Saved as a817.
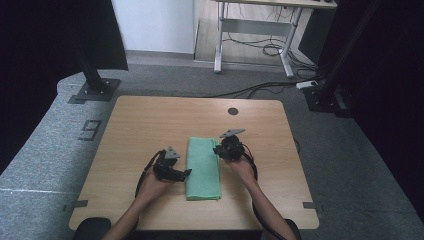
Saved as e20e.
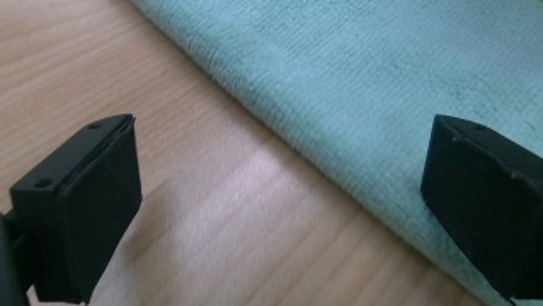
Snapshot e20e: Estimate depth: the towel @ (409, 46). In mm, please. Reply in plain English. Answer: It's about 136 millimetres away.
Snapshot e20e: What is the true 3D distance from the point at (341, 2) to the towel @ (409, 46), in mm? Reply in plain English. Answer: Approximately 32 millimetres.
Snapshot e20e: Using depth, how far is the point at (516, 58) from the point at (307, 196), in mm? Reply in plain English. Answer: Best guess: 98 millimetres.
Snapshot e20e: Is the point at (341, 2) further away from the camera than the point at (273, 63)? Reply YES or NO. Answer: YES
